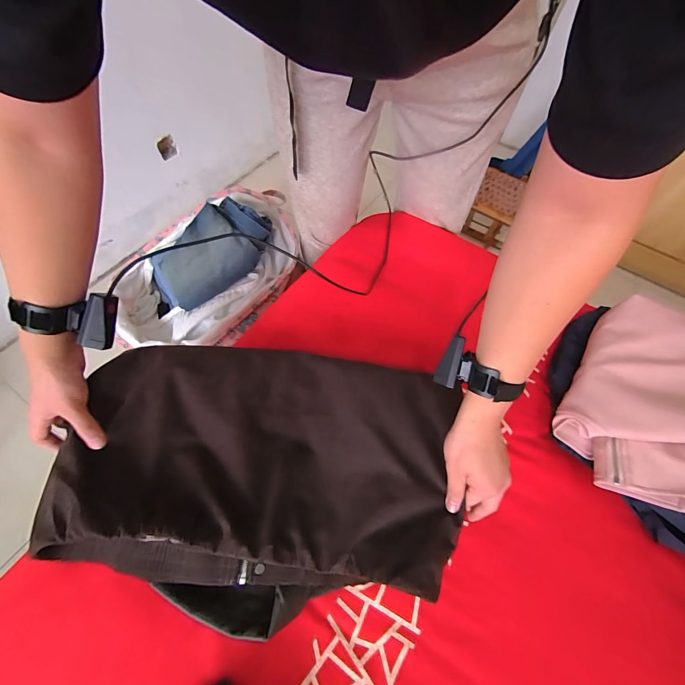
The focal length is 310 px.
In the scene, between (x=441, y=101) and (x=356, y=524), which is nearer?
(x=356, y=524)

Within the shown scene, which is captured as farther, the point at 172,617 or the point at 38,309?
the point at 172,617

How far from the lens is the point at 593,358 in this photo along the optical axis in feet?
1.682

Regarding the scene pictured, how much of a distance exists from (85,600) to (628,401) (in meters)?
0.791

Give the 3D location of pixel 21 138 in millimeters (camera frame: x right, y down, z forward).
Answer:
(-287, -182, 276)

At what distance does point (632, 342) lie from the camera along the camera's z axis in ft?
1.583

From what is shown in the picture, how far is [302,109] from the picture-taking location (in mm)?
500

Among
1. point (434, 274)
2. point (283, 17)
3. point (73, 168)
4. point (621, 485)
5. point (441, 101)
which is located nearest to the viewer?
point (283, 17)

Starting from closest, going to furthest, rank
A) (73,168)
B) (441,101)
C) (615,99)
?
(615,99)
(73,168)
(441,101)

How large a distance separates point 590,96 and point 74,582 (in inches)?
28.57

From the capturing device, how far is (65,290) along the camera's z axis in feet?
1.198

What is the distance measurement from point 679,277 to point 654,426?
108.8cm

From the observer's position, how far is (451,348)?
407mm

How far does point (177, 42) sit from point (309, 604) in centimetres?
178.2

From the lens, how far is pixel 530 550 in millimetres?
479

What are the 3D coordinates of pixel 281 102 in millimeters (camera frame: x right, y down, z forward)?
(-100, -395, 510)

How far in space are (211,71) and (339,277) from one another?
4.354ft

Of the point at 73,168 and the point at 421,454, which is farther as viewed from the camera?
the point at 421,454

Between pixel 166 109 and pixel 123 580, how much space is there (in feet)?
4.955

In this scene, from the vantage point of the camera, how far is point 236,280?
0.763 m

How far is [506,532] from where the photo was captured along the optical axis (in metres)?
0.493

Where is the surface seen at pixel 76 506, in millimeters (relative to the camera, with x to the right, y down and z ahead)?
(-312, 192, 363)

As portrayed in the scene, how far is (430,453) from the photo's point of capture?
44.7cm
